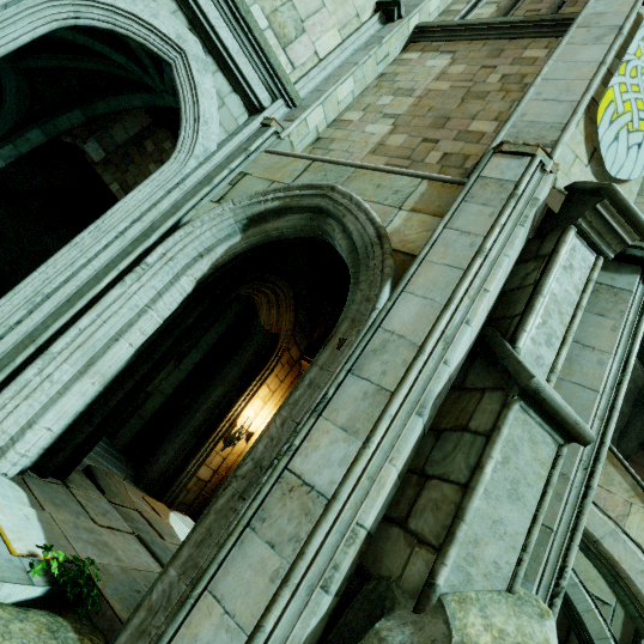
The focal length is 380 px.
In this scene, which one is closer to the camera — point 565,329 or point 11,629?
point 11,629

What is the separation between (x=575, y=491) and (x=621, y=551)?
4458 millimetres

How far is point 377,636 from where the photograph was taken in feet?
8.11

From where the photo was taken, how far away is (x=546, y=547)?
3.45 m

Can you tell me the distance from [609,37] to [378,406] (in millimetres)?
6906

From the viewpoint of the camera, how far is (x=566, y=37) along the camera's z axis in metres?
6.08

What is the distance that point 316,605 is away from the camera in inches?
106

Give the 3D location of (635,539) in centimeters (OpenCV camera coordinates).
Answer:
(517, 358, 674)

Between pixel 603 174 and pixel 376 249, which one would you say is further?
pixel 603 174

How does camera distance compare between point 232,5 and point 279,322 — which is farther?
point 279,322

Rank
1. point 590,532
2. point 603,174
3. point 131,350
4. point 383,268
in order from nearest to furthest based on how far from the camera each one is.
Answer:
point 383,268
point 131,350
point 603,174
point 590,532

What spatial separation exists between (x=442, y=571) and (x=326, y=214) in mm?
4135

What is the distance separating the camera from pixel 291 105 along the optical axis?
6.91 metres

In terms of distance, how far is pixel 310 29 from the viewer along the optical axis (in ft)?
23.9

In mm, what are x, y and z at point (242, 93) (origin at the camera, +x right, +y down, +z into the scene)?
(-1426, -4077, 6589)

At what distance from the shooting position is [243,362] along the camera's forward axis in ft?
30.0

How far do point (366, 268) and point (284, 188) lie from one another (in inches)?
79.7

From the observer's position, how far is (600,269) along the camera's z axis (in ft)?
15.9

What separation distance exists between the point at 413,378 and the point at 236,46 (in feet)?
20.9

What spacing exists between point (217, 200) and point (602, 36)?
648 centimetres

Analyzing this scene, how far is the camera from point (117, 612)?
3.44 metres

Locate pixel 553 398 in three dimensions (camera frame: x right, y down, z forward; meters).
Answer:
(1.85, 0.60, 3.18)

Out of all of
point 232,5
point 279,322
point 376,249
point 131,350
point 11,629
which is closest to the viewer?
point 11,629
